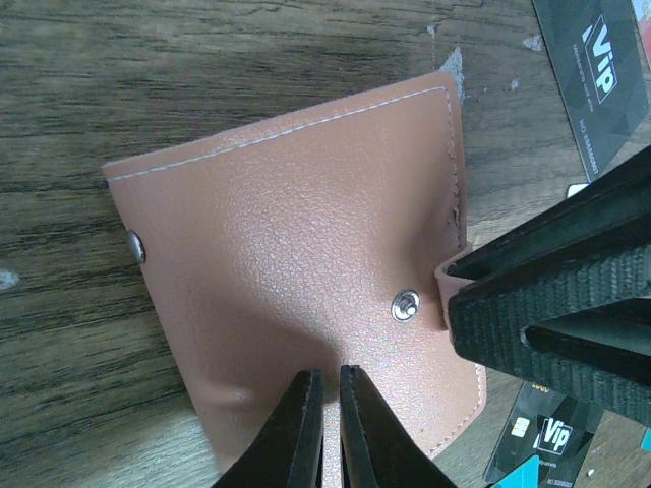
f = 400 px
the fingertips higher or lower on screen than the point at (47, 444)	Higher.
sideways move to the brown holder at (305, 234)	0.6 centimeters to the left.
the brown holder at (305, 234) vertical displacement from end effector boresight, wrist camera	3.9 centimeters up.
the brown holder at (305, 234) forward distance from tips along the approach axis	0.6 centimeters.
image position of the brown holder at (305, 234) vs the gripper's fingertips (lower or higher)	Higher.
